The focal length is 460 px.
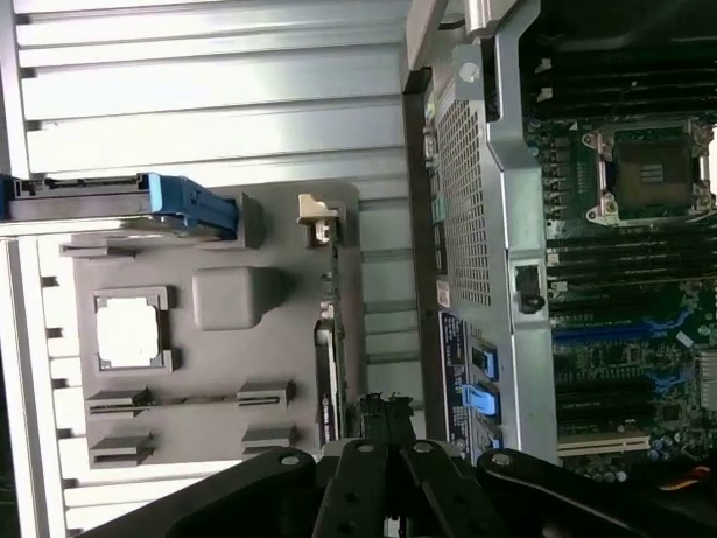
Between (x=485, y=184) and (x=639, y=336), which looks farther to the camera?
(x=639, y=336)

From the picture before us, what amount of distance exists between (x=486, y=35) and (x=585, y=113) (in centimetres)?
17.5

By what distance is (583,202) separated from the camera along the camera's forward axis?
33.9 cm

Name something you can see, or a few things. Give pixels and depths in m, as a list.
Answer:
- gpu [328, 344]: 0.276 m

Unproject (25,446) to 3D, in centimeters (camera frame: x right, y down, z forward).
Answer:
(-26.2, 13.9, 35.4)

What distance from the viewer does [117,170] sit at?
355 millimetres

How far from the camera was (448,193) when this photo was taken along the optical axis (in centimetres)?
28.5

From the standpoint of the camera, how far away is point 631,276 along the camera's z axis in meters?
0.339

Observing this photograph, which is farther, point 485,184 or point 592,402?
point 592,402

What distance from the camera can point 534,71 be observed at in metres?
0.328

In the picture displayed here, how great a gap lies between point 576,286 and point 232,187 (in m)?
0.268

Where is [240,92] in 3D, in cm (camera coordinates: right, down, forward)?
(-9.0, -13.5, 35.4)

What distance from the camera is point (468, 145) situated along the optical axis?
9.21 inches

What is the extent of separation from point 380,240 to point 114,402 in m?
0.226

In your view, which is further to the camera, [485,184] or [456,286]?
[456,286]

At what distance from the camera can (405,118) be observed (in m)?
0.340

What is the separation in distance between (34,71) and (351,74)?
9.65 inches

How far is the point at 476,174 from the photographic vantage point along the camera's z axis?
0.735ft
